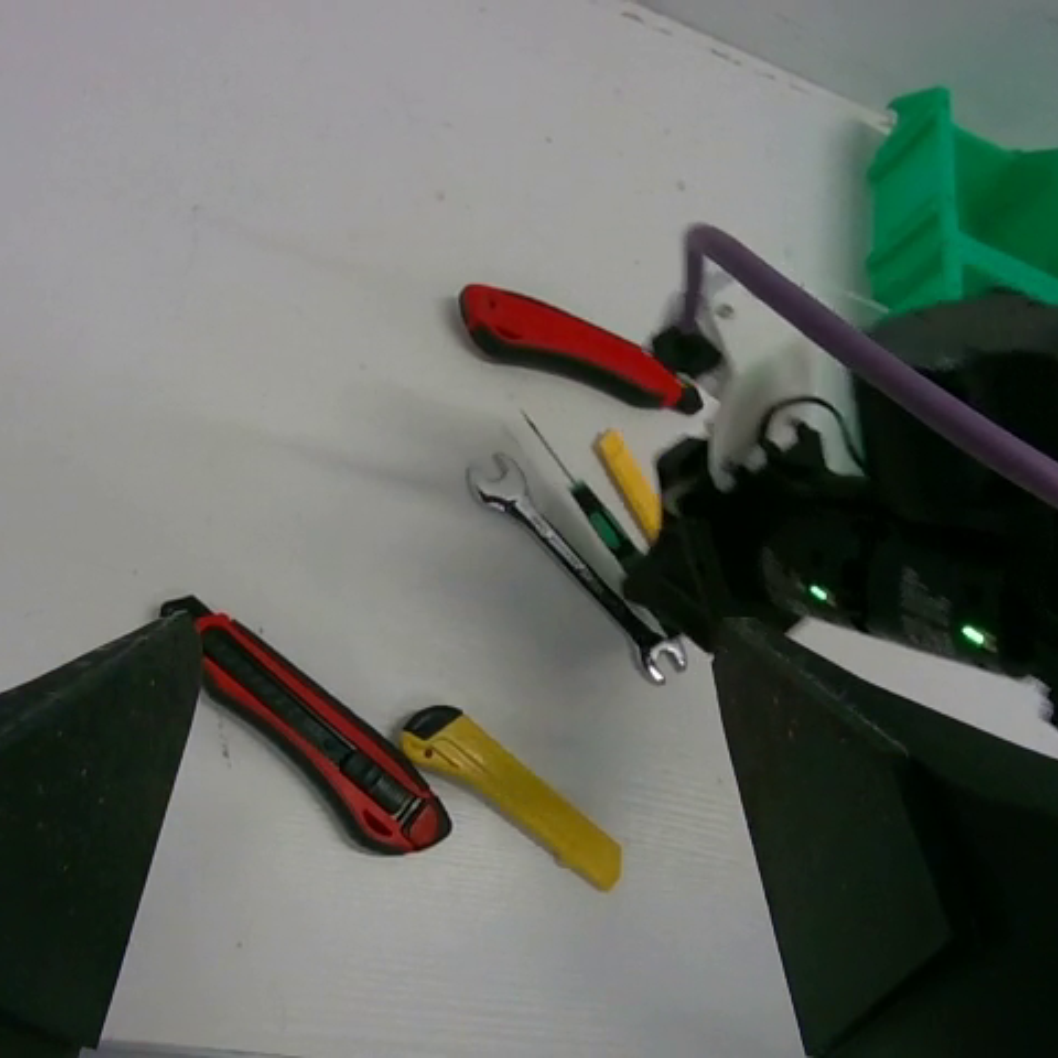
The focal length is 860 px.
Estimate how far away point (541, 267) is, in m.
0.52
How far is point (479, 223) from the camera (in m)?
0.51
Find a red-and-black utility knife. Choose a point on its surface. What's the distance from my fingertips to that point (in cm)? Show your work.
Where the fingertips would meet: at (454, 636), depth ≈ 14.9 cm
Red-and-black utility knife: at (382, 799), depth ≈ 37.0 cm
Forward = object depth − fingertip depth = 37.0 − 14.9 = 22.1 cm
Right of the fingertips ≈ -4.0 cm
Down from the fingertips ≈ 9.5 cm
Distance = √(forward² + right² + down²) = √(22.1² + (-4.0)² + 9.5²) = 24.4 cm
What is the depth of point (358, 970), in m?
0.36
